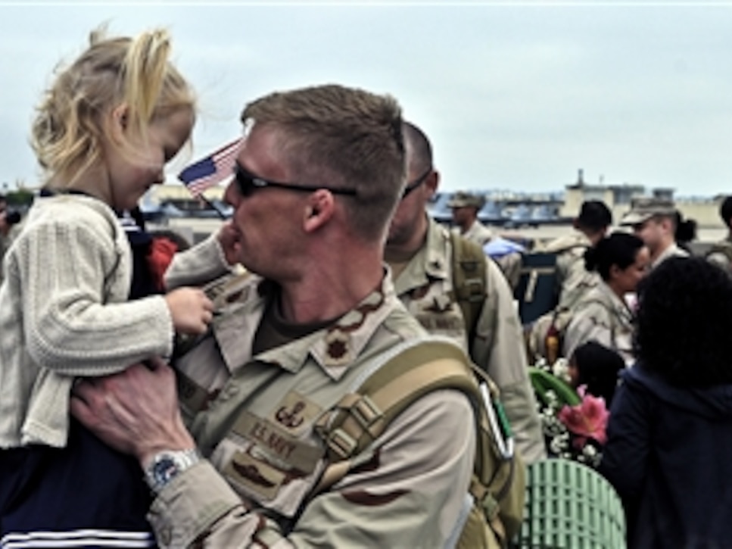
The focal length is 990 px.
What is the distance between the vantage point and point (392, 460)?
182 centimetres

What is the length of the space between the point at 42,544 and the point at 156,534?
21 cm

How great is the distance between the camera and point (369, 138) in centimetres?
199

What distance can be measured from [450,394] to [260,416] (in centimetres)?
38

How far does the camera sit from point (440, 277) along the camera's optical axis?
389 centimetres

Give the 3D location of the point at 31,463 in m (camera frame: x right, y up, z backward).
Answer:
(-0.65, -0.37, -1.90)

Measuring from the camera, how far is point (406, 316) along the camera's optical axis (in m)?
2.08

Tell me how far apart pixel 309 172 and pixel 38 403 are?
69 cm

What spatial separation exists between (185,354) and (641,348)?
2.07 metres

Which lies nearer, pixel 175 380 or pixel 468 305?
pixel 175 380

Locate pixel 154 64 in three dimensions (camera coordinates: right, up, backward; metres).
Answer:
(-0.46, 0.46, -2.16)

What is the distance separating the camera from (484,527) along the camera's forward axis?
194cm

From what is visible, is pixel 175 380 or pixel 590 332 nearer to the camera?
pixel 175 380

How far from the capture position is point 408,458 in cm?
182

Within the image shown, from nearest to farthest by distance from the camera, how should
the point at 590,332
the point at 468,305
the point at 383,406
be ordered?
1. the point at 383,406
2. the point at 468,305
3. the point at 590,332

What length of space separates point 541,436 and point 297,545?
2107mm

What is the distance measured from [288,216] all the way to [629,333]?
3952 millimetres

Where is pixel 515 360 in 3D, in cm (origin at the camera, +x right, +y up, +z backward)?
(58, -33, -387)

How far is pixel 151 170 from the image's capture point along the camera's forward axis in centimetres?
224

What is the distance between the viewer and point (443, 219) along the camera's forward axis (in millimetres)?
47967

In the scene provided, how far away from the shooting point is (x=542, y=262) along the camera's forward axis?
9738 mm

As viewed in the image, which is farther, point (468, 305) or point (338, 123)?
point (468, 305)

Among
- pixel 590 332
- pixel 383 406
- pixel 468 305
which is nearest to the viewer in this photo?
pixel 383 406
